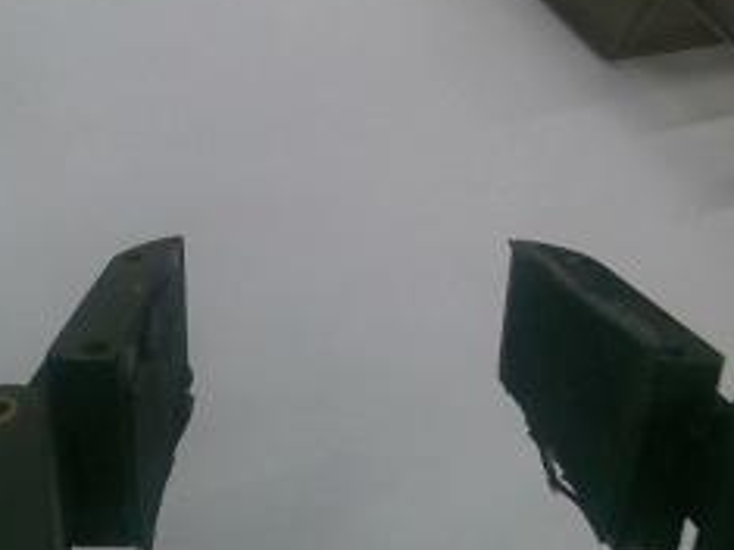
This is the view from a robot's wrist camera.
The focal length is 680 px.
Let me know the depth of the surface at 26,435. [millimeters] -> Approximately 62 millimeters.
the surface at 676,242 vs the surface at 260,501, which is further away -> The surface at 676,242.
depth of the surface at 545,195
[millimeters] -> Approximately 237 millimeters.
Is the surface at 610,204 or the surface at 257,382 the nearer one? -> The surface at 257,382.
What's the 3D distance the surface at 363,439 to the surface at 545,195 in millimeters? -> Approximately 115 millimeters.
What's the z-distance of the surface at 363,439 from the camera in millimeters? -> Approximately 164 millimeters.
